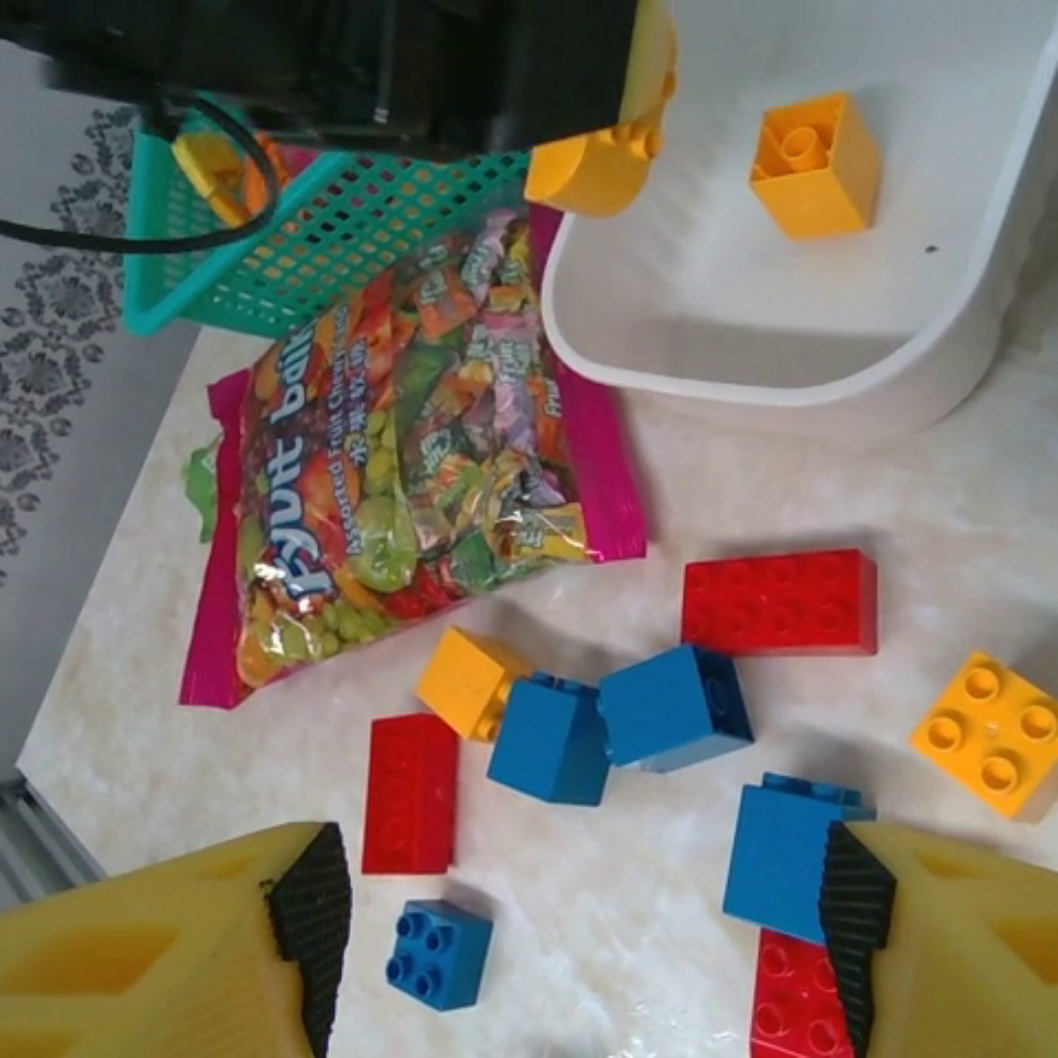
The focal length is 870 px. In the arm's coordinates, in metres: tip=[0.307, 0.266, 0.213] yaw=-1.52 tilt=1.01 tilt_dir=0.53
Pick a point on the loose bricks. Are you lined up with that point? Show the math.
Loose bricks: pixel (671, 706)
Where the gripper would land if lowered straight down: (1002, 885)
Gap right in the picture: about -0.086 m
Gap up in the picture: about 0.056 m
Picture right, in the arm's axes = (cos(yaw), sin(yaw)) = (cos(-1.52), sin(-1.52)) = (0.051, -0.999)
Picture up, in the arm's axes = (-sin(yaw), cos(yaw)) = (0.999, 0.051)
Move = gap right * picture right + gap up * picture up = -0.086 * (0.051, -0.999) + 0.056 * (0.999, 0.051) = (0.052, 0.089) m
New position = tip + move = (0.307, 0.266) + (0.052, 0.089) = (0.359, 0.355) m
Length of the move = sqrt(0.052^2 + 0.089^2) = 0.103 m
Lined up (within 0.02 m)? 0.103 >= 0.02, so no
